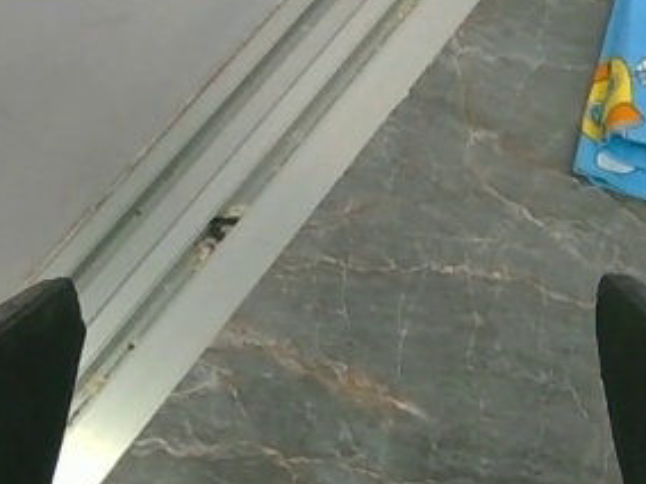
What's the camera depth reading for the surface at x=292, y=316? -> 29.2 cm
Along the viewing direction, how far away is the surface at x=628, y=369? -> 13.1 cm
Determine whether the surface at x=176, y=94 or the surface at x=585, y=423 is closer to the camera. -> the surface at x=585, y=423
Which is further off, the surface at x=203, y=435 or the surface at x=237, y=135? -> the surface at x=237, y=135
